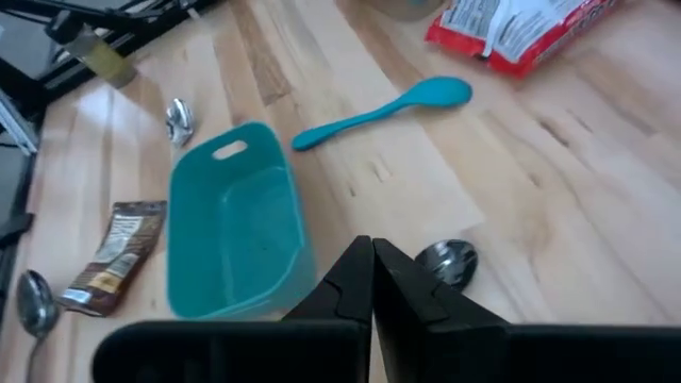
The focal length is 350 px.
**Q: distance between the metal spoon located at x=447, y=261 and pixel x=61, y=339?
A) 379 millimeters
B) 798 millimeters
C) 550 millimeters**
A)

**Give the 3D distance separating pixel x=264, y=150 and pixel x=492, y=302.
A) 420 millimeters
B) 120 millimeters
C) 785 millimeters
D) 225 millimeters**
D)

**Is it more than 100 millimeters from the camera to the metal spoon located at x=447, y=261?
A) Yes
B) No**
A)

